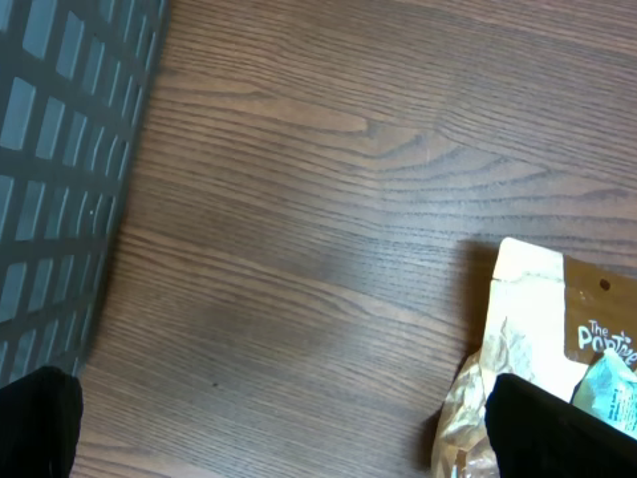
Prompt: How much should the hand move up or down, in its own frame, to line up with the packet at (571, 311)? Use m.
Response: 0.079 down

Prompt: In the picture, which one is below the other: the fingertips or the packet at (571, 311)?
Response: the fingertips

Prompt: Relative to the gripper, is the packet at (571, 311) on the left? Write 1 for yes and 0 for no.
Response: 0

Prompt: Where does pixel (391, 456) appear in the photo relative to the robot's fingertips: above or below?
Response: below

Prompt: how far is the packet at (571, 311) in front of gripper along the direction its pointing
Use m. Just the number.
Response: 0.141

